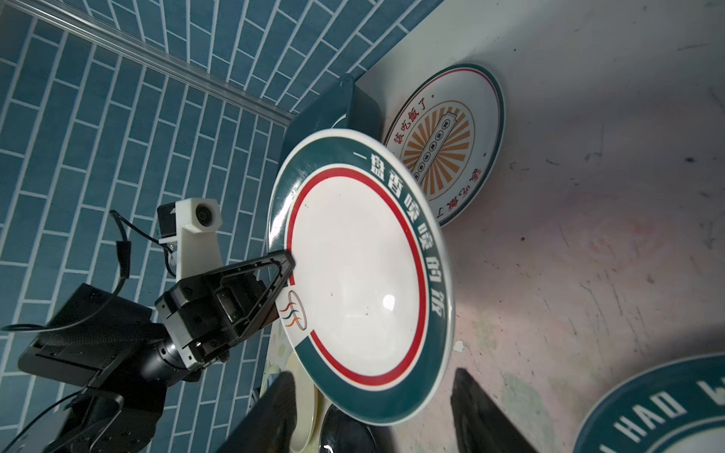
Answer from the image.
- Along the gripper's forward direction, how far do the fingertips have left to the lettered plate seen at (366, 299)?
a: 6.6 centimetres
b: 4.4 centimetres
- a
